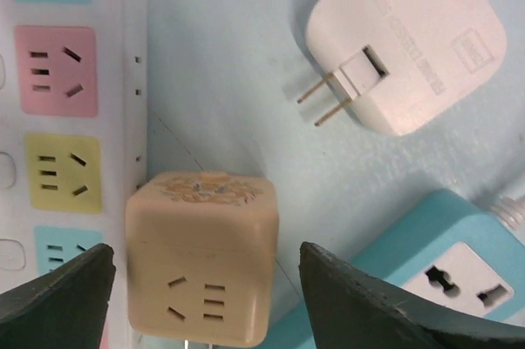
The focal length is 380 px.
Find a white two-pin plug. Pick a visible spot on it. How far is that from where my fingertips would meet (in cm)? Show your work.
Where the fingertips would meet: at (205, 253), depth: about 14.9 cm
White two-pin plug: at (405, 57), depth: about 14.4 cm
Ahead = object depth - fingertip depth = 14.4 - 14.9 = -0.5 cm
Right of the fingertips: about 7.8 cm
Down from the fingertips: about -7.7 cm
Distance = sqrt(ahead^2 + right^2 + down^2) = sqrt((-0.5)^2 + 7.8^2 + (-7.7)^2) = 11.0 cm
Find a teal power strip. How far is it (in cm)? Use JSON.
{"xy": [445, 278], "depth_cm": 15.6}
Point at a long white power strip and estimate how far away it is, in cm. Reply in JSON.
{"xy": [57, 130], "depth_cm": 15.7}
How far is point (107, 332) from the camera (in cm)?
18.5
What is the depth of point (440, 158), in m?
0.168
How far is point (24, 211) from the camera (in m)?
0.171
